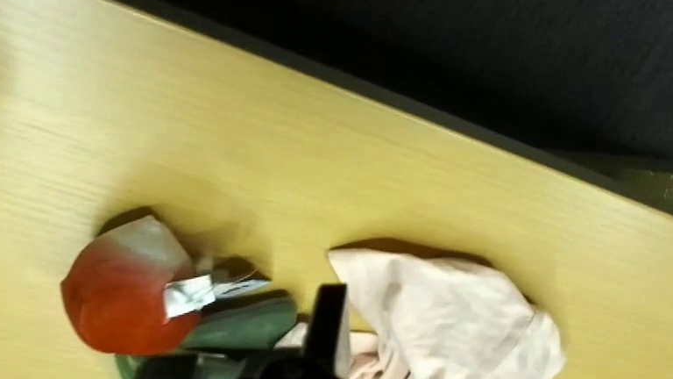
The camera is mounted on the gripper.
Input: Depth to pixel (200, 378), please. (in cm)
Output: It's roughly 11.0 centimeters from the lens.
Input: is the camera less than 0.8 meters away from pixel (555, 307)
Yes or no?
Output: Yes.
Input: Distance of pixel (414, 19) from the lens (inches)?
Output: About 43.3 inches from the camera.
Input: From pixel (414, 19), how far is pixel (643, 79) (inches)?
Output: Just about 17.4 inches.
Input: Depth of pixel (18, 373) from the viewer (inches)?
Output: The depth is 18.5 inches.
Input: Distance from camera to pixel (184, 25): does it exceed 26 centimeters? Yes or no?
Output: Yes.
